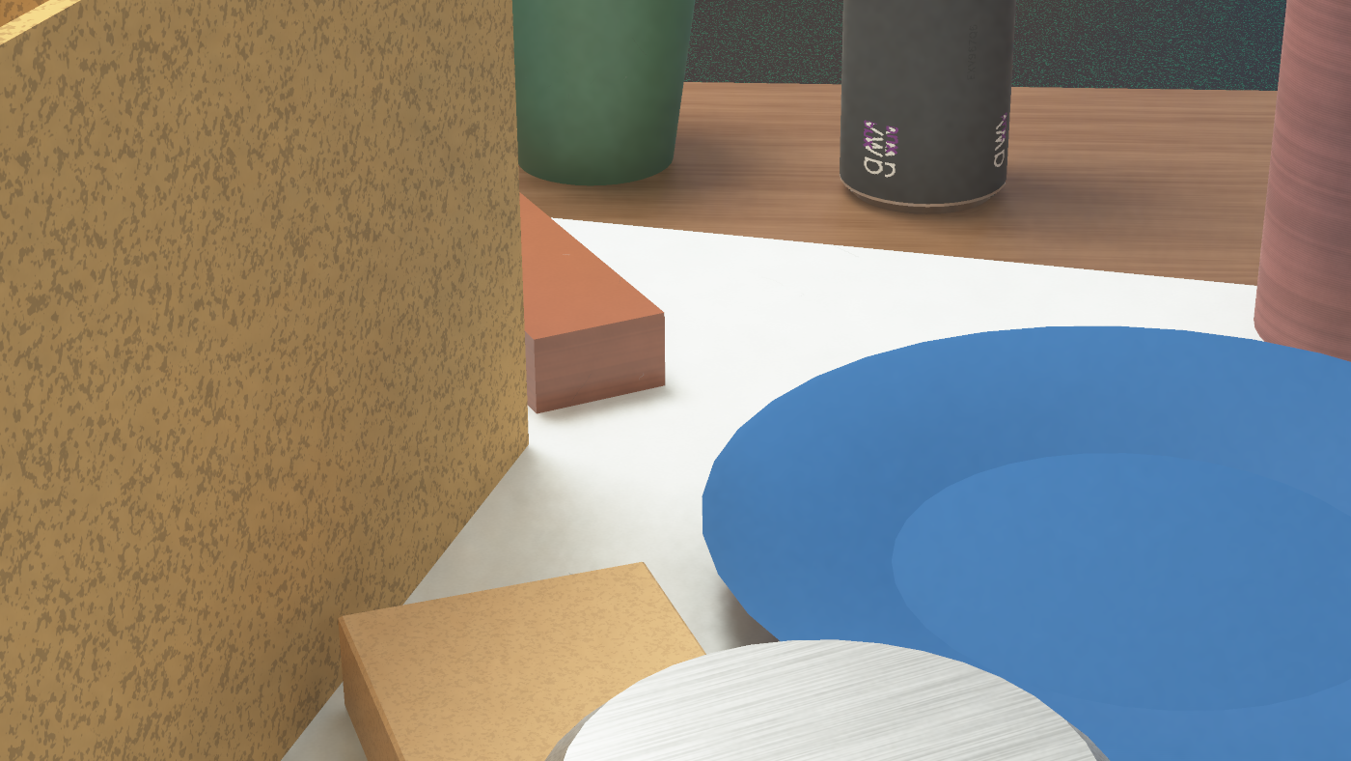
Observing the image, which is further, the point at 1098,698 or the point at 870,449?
the point at 870,449

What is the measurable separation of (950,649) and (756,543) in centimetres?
5.0

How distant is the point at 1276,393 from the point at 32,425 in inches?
13.25

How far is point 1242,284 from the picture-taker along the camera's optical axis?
706 mm

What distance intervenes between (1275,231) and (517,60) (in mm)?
248

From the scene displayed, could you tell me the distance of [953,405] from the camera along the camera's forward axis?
0.605 metres

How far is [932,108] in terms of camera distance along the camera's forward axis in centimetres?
73.8

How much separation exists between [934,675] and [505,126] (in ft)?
0.932

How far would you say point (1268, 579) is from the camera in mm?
542

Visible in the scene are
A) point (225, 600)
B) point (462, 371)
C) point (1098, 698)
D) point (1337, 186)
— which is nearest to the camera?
point (225, 600)

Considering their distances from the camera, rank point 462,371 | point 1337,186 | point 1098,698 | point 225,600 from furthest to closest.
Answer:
point 1337,186, point 462,371, point 1098,698, point 225,600

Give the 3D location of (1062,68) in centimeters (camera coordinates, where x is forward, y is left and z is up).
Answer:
(323.7, -51.7, 41.7)

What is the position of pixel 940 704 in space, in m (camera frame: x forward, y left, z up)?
(0.307, -0.033, -0.041)

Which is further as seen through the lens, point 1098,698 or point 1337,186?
point 1337,186

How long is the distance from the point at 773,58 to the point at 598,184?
253.5 cm

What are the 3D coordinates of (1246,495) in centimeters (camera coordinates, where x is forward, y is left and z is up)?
(57.8, -13.6, -2.7)

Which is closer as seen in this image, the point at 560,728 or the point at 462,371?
the point at 560,728

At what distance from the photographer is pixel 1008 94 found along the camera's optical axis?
753 millimetres

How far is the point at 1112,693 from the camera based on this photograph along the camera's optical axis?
1.644 ft

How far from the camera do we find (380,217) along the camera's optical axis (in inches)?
19.85

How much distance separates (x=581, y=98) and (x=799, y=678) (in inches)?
18.56

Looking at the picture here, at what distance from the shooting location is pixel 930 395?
60.6 centimetres

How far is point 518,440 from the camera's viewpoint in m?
0.606
